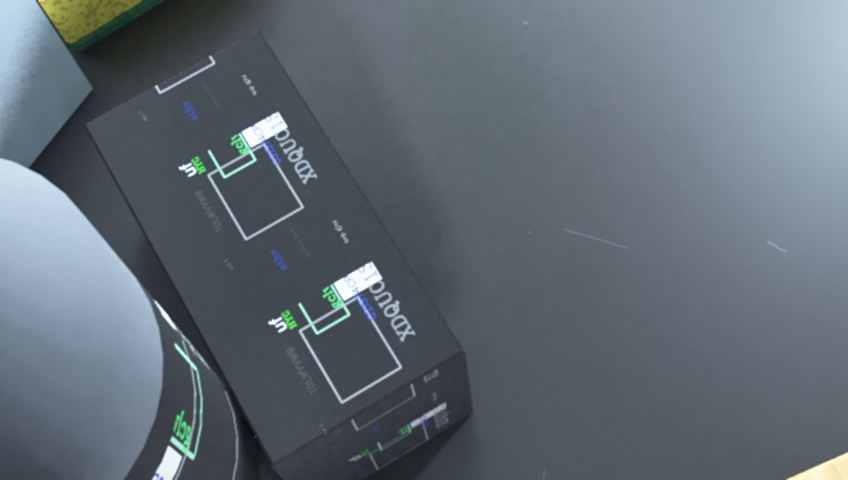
Q1. Which one's further back, the spot at pixel 829,164 or the spot at pixel 201,319?
A1. Depth comparison of the spot at pixel 829,164 and the spot at pixel 201,319: the farther is the spot at pixel 829,164.

Q2. So which is further, the spot at pixel 373,433 or the spot at pixel 175,313?
A2. Measured from the camera, the farther of the spot at pixel 373,433 and the spot at pixel 175,313 is the spot at pixel 175,313.

Q3. distance camera the box near 284,267
A3. Measured from the camera, the box near 284,267 is 364 millimetres away.

Q4. Estimate the distance from the camera to the spot at pixel 345,216.
A4. From the viewpoint of this photo, the spot at pixel 345,216 is 369 millimetres away.

Q5. Tell me the distance from the viewpoint to the spot at pixel 580,31.
A5. The spot at pixel 580,31 sits 467 millimetres from the camera.

Q6. Please tell me the depth of the spot at pixel 460,79 as seen from the camera.
A6. Looking through the camera, the spot at pixel 460,79 is about 463 millimetres away.

Q7. Measure how far the spot at pixel 829,164 and the box near 284,267 are from each other.
A7. The 3D distance between the spot at pixel 829,164 and the box near 284,267 comes to 199 millimetres.

